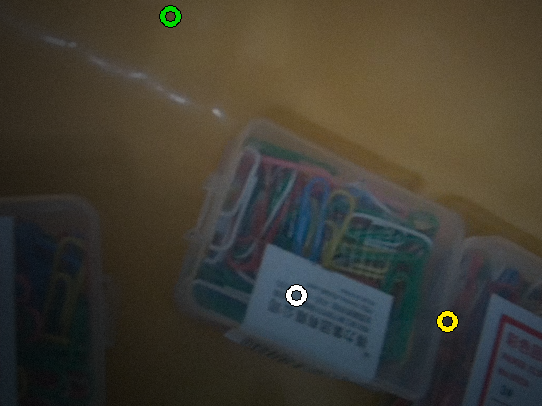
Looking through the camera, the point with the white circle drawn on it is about 9 cm away.
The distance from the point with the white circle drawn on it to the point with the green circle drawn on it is 7 cm.
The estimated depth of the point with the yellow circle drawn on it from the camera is 11 cm.
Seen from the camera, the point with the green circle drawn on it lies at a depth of 9 cm.
